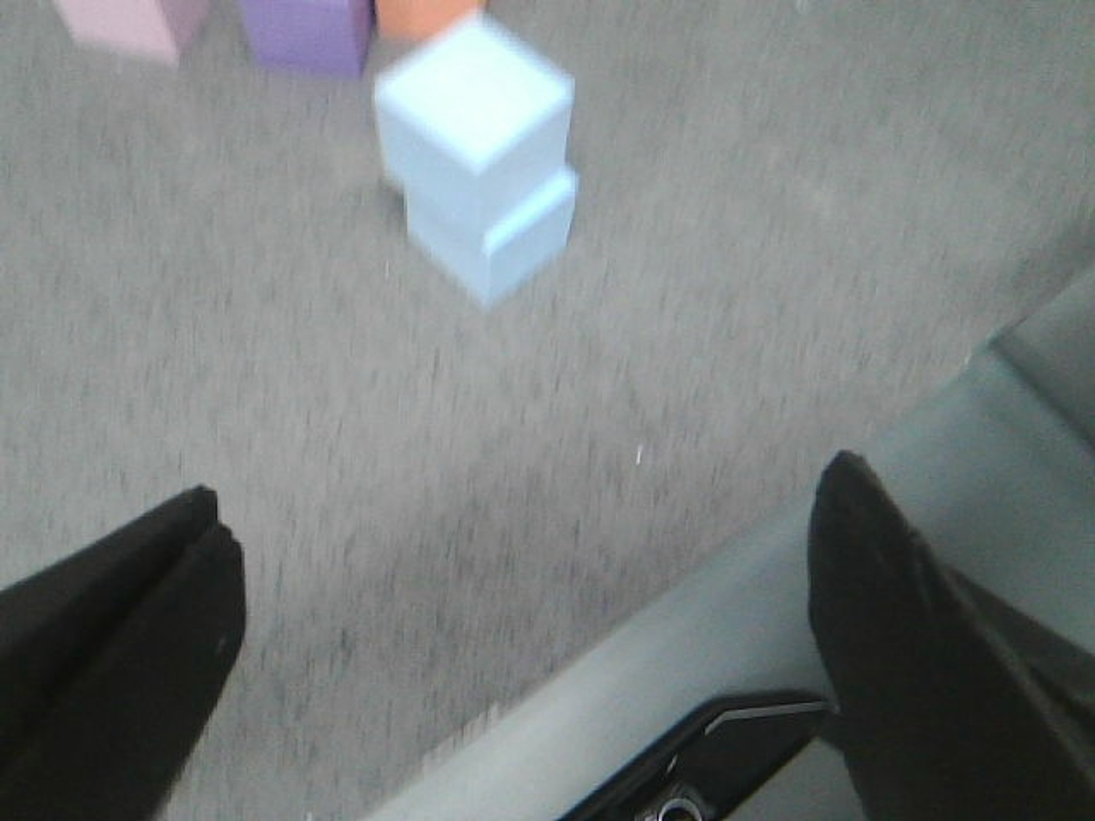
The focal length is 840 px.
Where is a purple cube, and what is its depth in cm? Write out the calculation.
Position in the image: (313, 35)
Opposite edges: (248, 38), (368, 38)
Apparent size = 368 - 248 = 120 px
Actual size ≈ 6.5 cm
Depth = focal length * actual size / apparent size = 840 * 6.5 / 120 = 45.5 cm
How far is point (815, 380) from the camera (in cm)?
43.2
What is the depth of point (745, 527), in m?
0.398
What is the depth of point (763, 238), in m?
0.466
